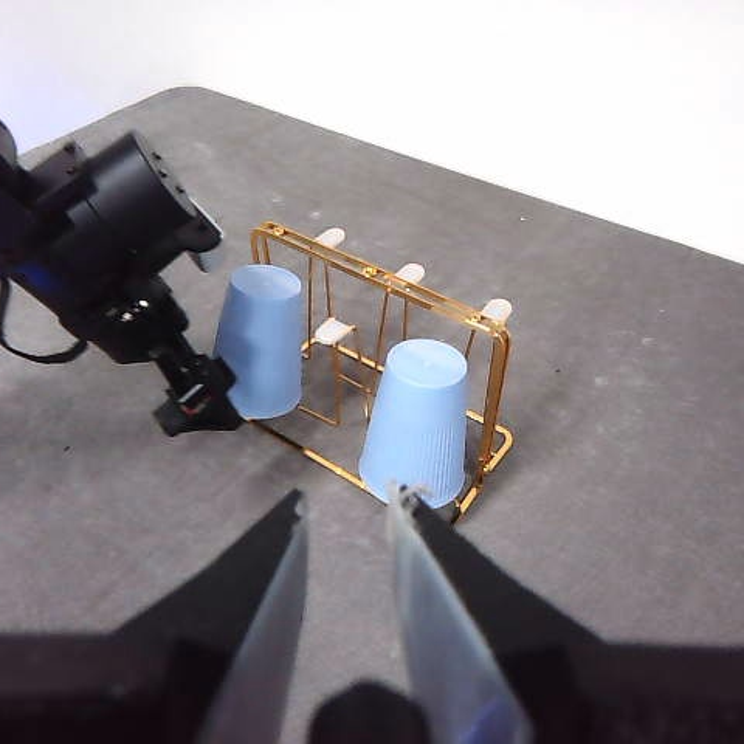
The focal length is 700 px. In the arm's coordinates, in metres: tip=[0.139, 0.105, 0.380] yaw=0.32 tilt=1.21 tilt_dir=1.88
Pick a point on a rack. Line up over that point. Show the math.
Rack: at (377, 279)
Where the gripper would land: (351, 697)
Gap right in the image ≈ 0.018 m
Gap up in the image ≈ 0.345 m
Image right, in the arm's axes = (cos(yaw), sin(yaw)) = (cos(0.32), sin(0.32)) = (0.949, 0.315)
Image up, in the arm's axes = (-sin(yaw), cos(yaw)) = (-0.315, 0.949)
Move = gap right × image right + gap up × image up = 0.018 × (0.949, 0.315) + 0.345 × (-0.315, 0.949) = (-0.092, 0.333) m
Goal = tip + move = (0.139, 0.105) + (-0.092, 0.333) = (0.047, 0.438) m
Distance to move = √((-0.092)² + 0.333²) = 0.345 m
Lined up before moving (within 0.02 m)? 0.345 ≥ 0.02, so no
